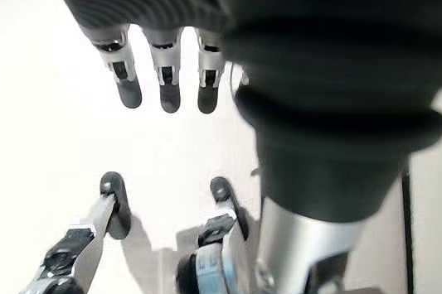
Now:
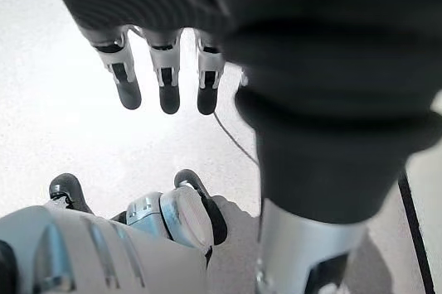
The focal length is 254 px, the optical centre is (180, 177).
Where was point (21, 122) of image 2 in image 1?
[72, 122]
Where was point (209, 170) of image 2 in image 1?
[242, 180]
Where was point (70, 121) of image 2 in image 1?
[117, 126]
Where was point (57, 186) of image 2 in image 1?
[107, 184]
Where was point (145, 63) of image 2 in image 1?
[192, 77]
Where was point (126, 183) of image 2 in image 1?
[166, 186]
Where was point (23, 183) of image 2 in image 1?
[72, 178]
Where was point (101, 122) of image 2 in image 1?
[147, 129]
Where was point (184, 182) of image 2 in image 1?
[221, 191]
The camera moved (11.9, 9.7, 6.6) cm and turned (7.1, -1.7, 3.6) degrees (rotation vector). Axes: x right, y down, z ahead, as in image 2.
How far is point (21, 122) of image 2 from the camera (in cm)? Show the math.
Match in image 1: (72, 122)
Lens distortion: too large to triangulate
Depth ≈ 65.6 cm
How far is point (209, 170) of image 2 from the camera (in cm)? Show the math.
Match in image 1: (242, 180)
Lens distortion: small
Without the rotation = (242, 180) rotated by (-7.1, 1.7, -3.6) degrees = (252, 208)
Shift in x = 252 − 209 = 43 px
Pixels from centre = 252 − 180 = 72 px
Depth = (focal length × move right − pixels from centre × move ahead) ÷ shift = (254 × 11.9 − 72 × 6.6) ÷ 43 = (3022.6 − 475.2) ÷ 43 = 2547.4 ÷ 43 = 59.2 cm
